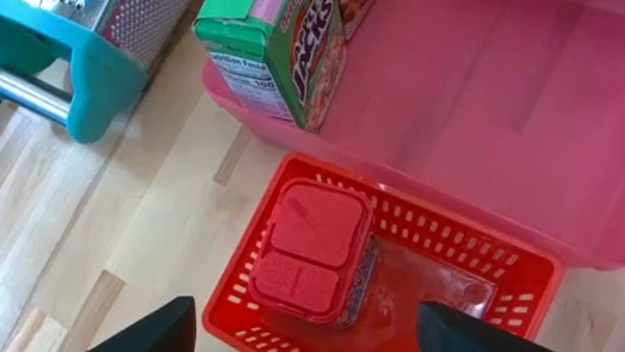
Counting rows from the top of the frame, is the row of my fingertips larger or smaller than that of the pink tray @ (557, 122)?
larger
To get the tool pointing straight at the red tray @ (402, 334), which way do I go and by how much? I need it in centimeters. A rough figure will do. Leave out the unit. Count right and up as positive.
(+7, -9)
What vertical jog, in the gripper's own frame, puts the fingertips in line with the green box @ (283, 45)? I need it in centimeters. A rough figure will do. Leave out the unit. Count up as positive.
+7
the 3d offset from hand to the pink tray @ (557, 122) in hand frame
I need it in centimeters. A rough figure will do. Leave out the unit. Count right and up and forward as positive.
(+17, +3, +19)
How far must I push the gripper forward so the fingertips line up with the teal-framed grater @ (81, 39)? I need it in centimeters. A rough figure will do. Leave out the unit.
22
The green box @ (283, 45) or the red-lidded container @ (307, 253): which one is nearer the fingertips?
red-lidded container
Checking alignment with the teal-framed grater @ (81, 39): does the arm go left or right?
left
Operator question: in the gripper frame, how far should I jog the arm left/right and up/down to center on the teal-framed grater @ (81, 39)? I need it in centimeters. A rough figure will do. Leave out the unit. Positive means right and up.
(-13, +8)
